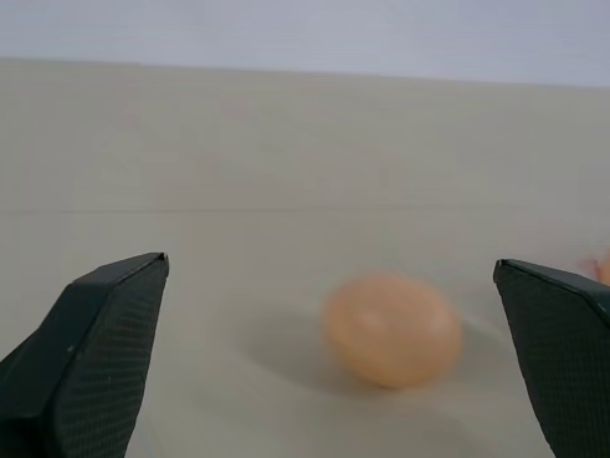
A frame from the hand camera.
**Question:** distance from camera to the surface at column 123, row 349? Reply in plain English.
**Answer:** The surface at column 123, row 349 sits 7.6 cm from the camera.

**Question:** From the camera, how far is the surface at column 595, row 339? Reply in plain English.
**Answer:** The distance from the camera to the surface at column 595, row 339 is 6.9 cm.

**Question:** When you look at this picture and think about how far things are from the camera, which would you say is nearer, the surface at column 368, row 339 or the surface at column 501, row 288? Reply in plain English.
**Answer:** Comparing the surface at column 368, row 339 with the surface at column 501, row 288, the nearer to the camera is the surface at column 501, row 288.

